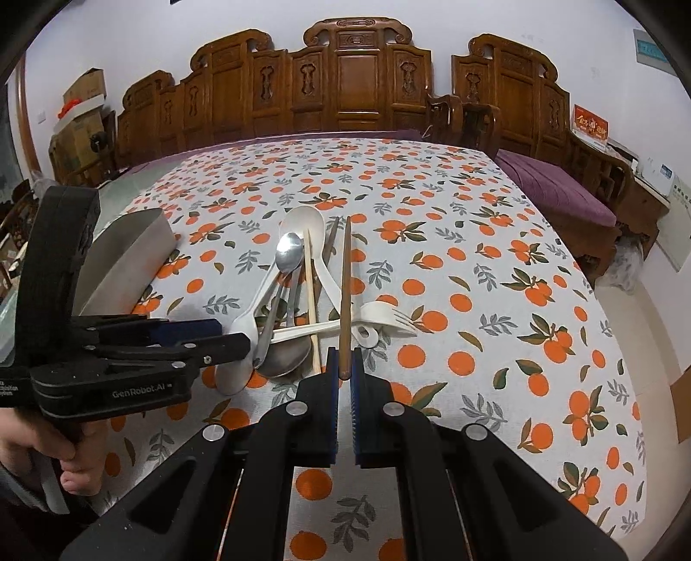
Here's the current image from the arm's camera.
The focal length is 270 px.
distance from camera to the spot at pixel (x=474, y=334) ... 7.7 in
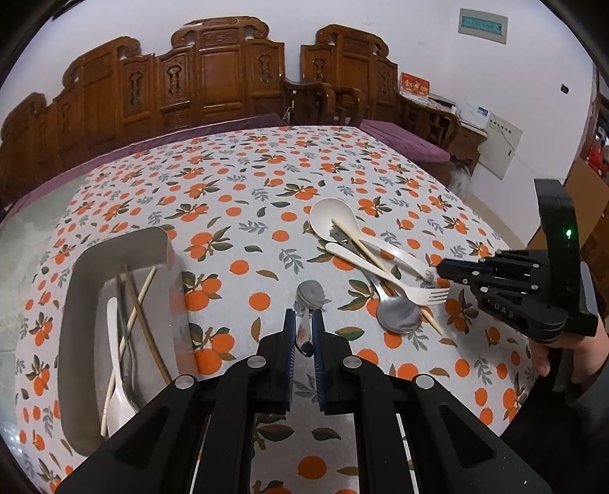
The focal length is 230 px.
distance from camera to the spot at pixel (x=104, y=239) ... 10.0 in
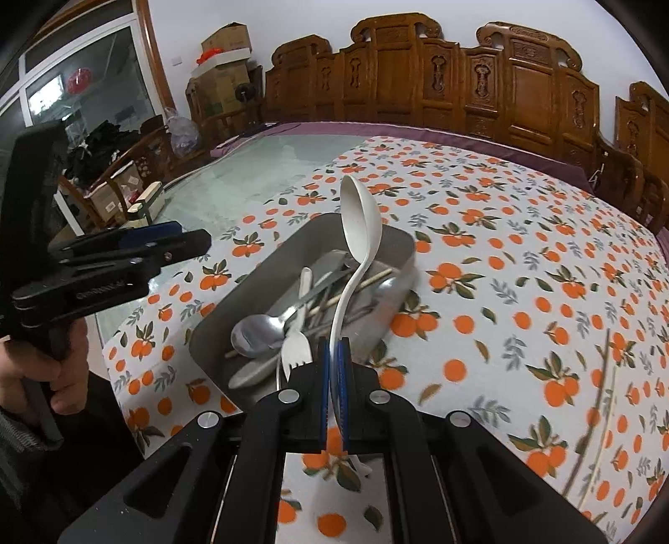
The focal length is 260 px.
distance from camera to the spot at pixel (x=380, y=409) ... 2.9 in
